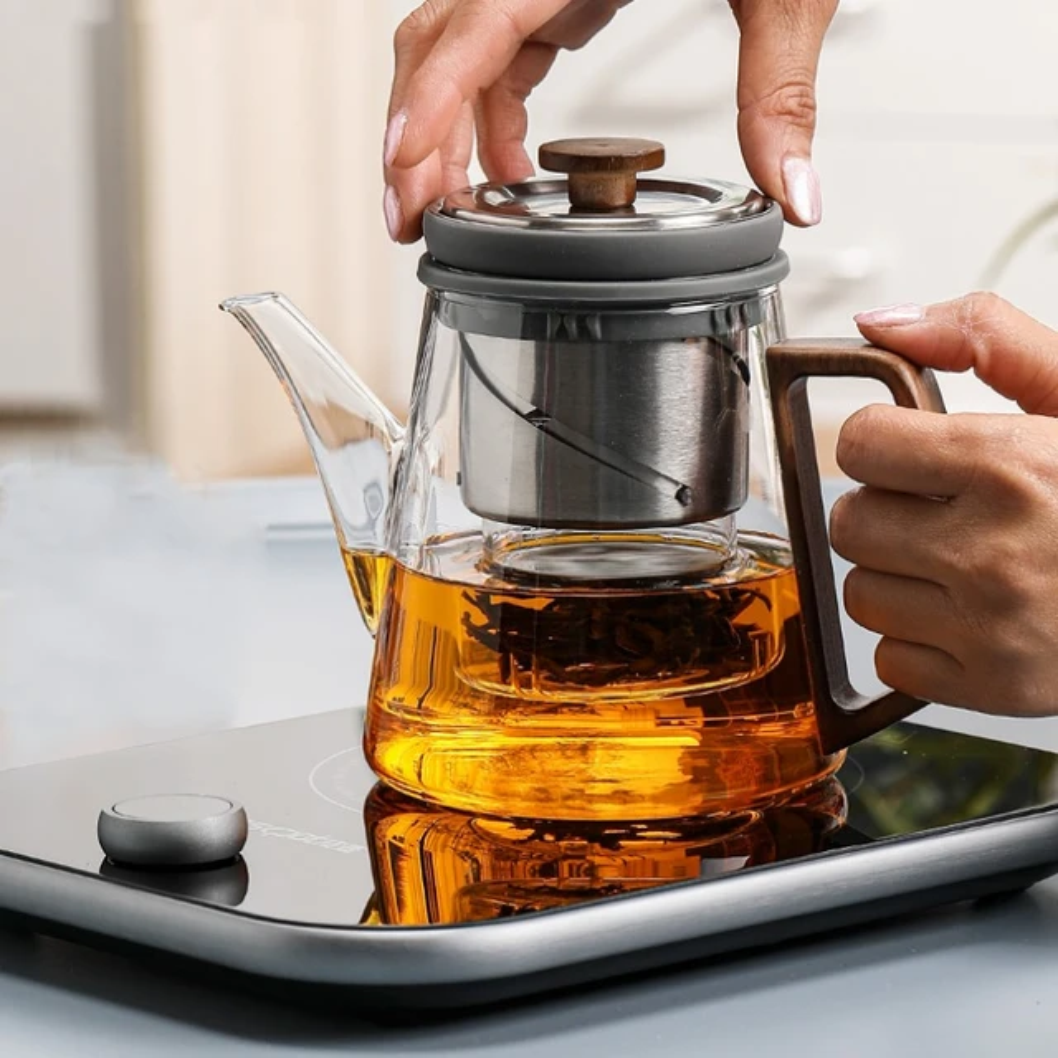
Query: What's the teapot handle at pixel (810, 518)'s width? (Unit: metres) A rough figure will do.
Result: 0.04 m
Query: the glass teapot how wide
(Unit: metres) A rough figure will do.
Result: 0.16 m
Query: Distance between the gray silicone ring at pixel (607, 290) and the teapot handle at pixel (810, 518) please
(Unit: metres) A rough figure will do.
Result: 0.07 m
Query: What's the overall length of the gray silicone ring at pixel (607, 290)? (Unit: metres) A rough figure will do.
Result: 0.08 m
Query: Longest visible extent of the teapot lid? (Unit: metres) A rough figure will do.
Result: 0.08 m
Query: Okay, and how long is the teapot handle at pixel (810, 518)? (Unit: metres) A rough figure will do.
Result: 0.09 m
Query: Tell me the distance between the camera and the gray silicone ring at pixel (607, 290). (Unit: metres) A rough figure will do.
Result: 0.72 m
